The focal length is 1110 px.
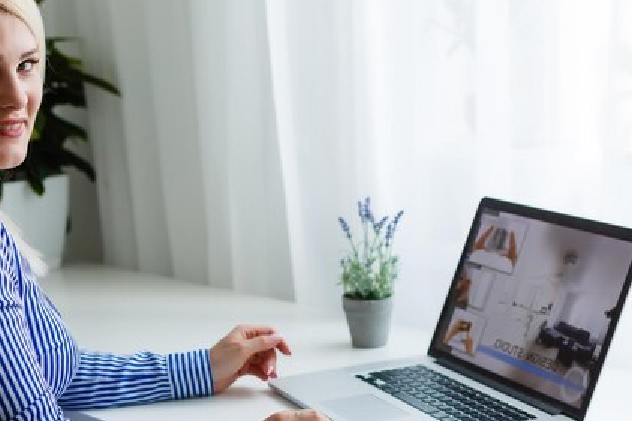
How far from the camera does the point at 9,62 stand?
1.24 m

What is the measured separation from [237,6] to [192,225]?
1.59 ft

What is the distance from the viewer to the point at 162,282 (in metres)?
2.30

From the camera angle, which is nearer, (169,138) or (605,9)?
(605,9)

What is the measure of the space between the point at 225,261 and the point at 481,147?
0.69m

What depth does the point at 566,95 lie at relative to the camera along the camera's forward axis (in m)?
1.63

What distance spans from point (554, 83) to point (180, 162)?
0.92 metres

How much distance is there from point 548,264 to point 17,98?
690 mm

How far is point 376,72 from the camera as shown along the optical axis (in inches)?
74.0

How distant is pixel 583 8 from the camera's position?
1.59 m

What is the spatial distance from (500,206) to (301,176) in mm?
568

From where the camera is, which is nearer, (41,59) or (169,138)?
(41,59)

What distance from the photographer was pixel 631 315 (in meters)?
1.61

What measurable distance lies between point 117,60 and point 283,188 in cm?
58

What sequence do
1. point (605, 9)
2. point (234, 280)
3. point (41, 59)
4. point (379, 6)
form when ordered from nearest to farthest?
point (41, 59)
point (605, 9)
point (379, 6)
point (234, 280)

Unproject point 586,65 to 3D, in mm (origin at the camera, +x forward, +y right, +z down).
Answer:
(1607, 385, -207)

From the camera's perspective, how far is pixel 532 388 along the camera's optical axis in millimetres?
1390

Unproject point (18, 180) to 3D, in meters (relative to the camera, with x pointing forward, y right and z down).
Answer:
(2.36, -0.64, -0.06)

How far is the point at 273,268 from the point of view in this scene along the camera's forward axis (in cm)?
215

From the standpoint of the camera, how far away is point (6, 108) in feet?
4.08

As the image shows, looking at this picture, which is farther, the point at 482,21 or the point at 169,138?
the point at 169,138

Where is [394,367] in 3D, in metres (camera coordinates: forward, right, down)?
(1.55, 0.11, 0.22)

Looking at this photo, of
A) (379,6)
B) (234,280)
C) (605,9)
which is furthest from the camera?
(234,280)
